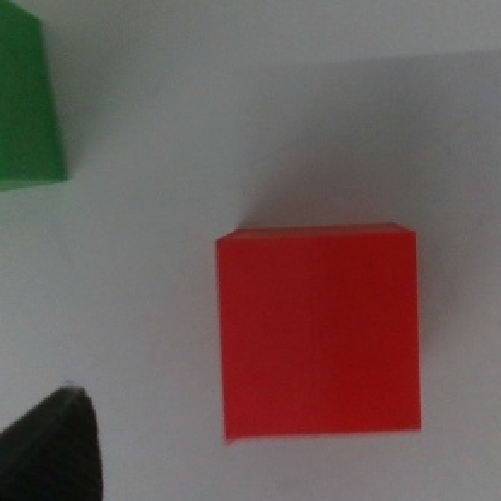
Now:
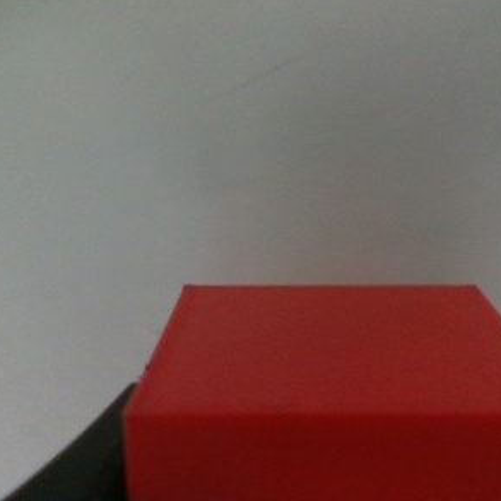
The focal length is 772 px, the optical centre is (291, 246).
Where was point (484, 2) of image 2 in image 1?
[410, 100]
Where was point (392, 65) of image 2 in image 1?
[348, 144]
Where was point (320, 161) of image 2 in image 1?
[301, 210]
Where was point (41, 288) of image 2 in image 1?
[112, 299]
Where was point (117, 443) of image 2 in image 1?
on the gripper
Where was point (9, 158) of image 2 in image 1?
[94, 210]
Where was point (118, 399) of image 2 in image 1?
on the gripper
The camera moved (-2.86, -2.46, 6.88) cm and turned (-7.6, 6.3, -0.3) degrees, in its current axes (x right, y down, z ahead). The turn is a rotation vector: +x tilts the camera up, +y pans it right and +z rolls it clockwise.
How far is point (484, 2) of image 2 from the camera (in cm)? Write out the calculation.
Same point in image 1: (410, 100)
Lens distortion: small
With the camera's turn undone = (410, 100) rotated by (7.6, -6.3, 0.3) degrees = (328, -7)
Shift in x = 328 - 484 = -156 px
Pixels from centre = 328 - 291 = 37 px
Depth = (focal length * move right - pixels from centre * move ahead) / shift = (772 * (-2.86) - 37 * 6.88) / (-156) = (-2207.92 - 254.56) / (-156) = -2462.48 / (-156) = 15.8 cm
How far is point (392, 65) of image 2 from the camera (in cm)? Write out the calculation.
Same point in image 1: (348, 144)
Lens distortion: small
With the camera's turn undone = (348, 144) rotated by (7.6, -6.3, 0.3) degrees = (264, 38)
Shift in x = 264 - 392 = -128 px
Pixels from centre = 264 - 291 = -27 px
Depth = (focal length * move right - pixels from centre * move ahead) / shift = (772 * (-2.86) - (-27) * 6.88) / (-128) = (-2207.92 - (-185.76)) / (-128) = -2022.16 / (-128) = 15.8 cm
